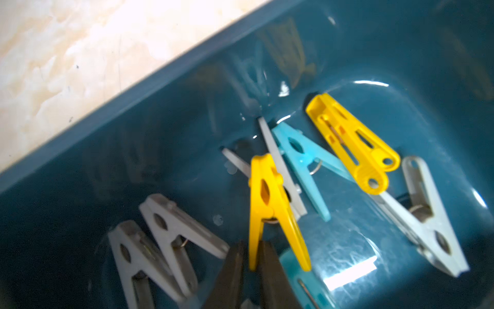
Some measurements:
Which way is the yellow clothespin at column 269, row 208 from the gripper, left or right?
right
